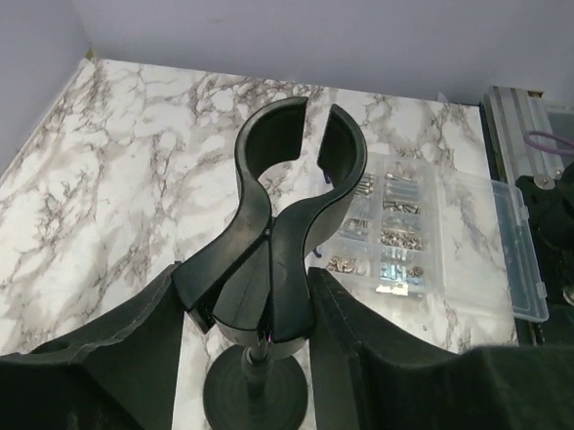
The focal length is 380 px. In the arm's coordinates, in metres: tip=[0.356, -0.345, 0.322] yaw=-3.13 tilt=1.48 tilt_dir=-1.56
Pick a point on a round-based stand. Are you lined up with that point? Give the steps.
Round-based stand: pixel (252, 419)
Spot straight below the gripper: (252, 278)
Gap right in the picture ≈ -0.013 m
Gap up in the picture ≈ -0.009 m
Picture right, in the arm's axes = (cos(yaw), sin(yaw)) = (cos(-3.13), sin(-3.13)) = (-1.000, -0.012)
Picture up, in the arm's axes = (-sin(yaw), cos(yaw)) = (0.012, -1.000)
Move = gap right * picture right + gap up * picture up = -0.013 * (-1.000, -0.012) + (-0.009) * (0.012, -1.000) = (0.013, 0.009) m
Goal = tip + move = (0.356, -0.345) + (0.013, 0.009) = (0.369, -0.336) m
Distance to move = sqrt(0.013^2 + 0.009^2) = 0.016 m
Lined up (within 0.02 m)? 0.016 < 0.02, so yes
